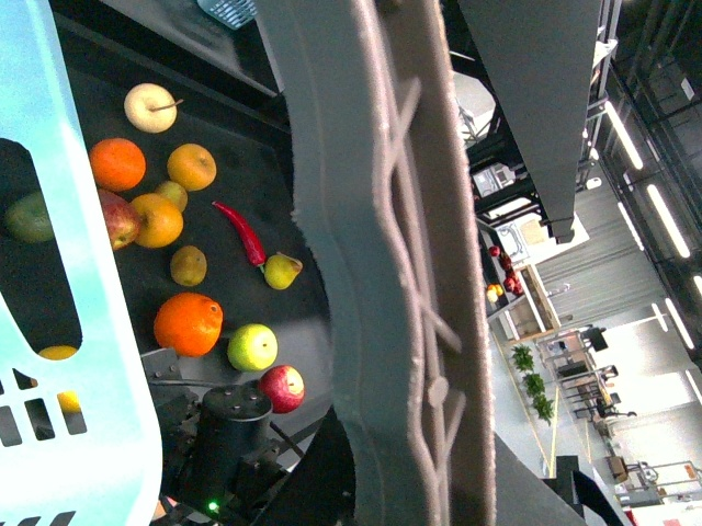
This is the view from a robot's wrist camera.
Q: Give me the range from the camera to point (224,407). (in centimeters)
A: 33.2 centimeters
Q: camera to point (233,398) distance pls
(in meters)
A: 0.348 meters
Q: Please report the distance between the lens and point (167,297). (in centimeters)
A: 66.5 centimeters
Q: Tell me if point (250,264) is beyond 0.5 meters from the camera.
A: yes
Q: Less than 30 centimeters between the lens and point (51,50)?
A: yes
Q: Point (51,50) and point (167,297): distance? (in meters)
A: 0.523 meters
